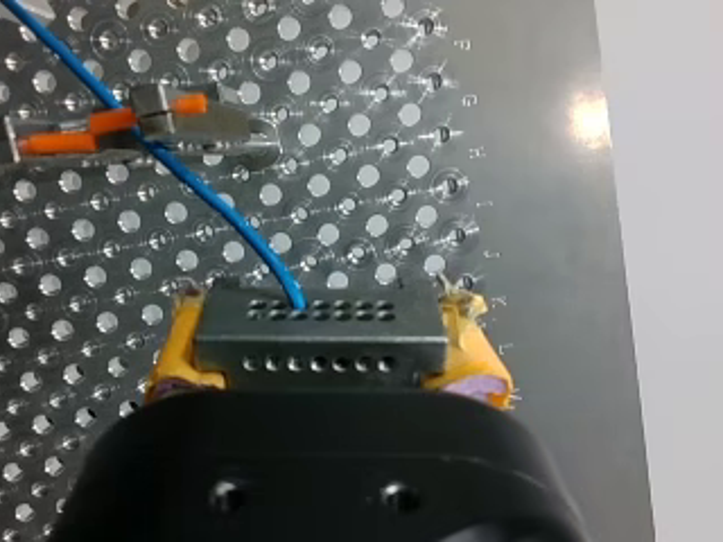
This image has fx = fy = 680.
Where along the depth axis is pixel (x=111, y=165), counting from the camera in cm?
28.4
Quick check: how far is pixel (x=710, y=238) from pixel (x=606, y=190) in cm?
5.7
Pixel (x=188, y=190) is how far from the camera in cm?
28.6
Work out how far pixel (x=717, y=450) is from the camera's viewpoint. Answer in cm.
33.3
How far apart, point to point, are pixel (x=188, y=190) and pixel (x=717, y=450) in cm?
27.4
